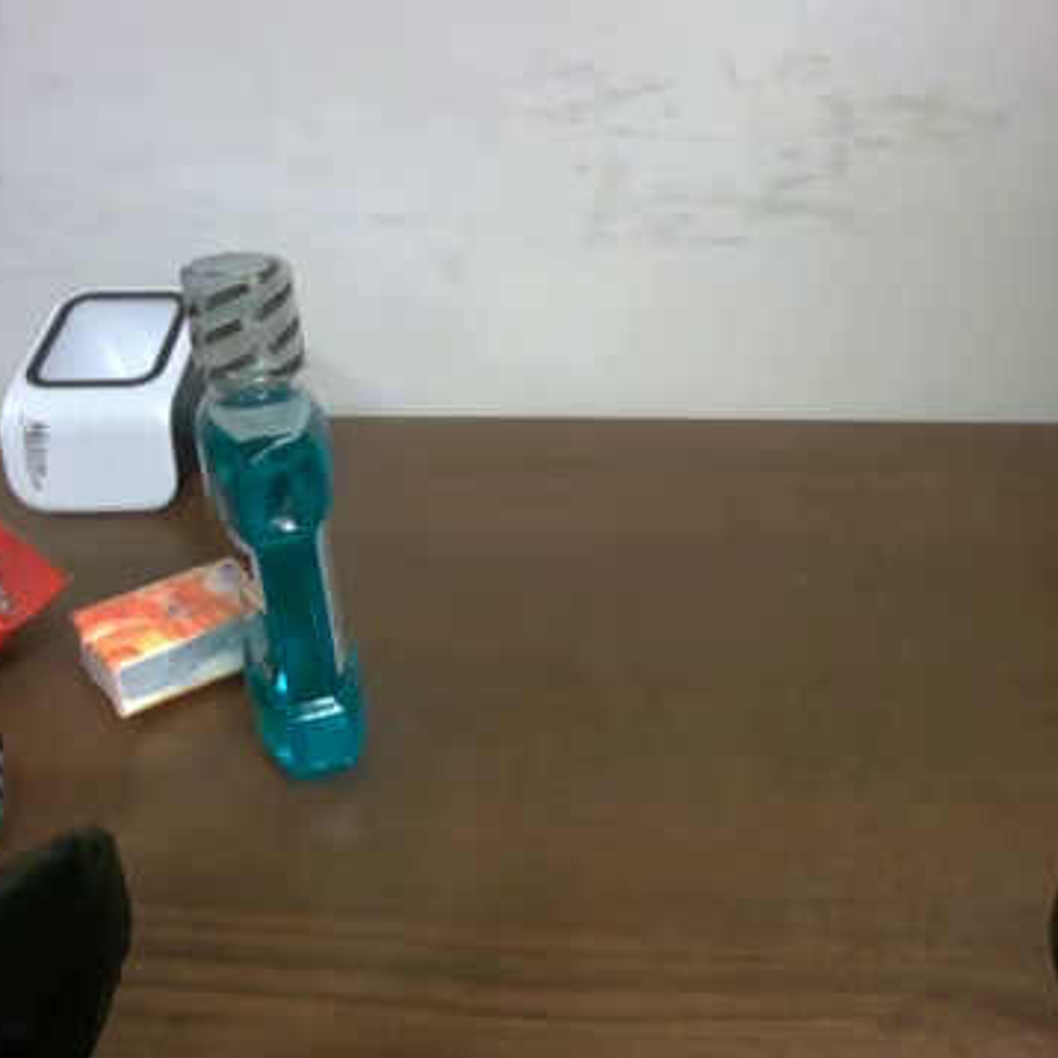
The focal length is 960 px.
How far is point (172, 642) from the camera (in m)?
0.365
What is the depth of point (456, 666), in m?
0.399
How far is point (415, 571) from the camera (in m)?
0.463
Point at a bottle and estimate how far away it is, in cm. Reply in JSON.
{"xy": [261, 429], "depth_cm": 27.8}
